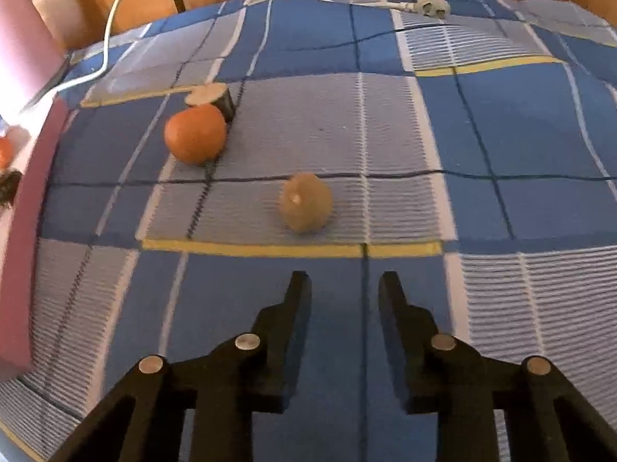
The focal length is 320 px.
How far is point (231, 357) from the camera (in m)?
0.067
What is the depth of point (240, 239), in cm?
16.0
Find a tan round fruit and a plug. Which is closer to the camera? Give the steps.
Tan round fruit: pixel (305, 202), depth ~ 14.8 cm
Plug: pixel (430, 4), depth ~ 28.7 cm
Comparison: 14.8 < 28.7
Closer: tan round fruit
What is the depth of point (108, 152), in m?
0.213
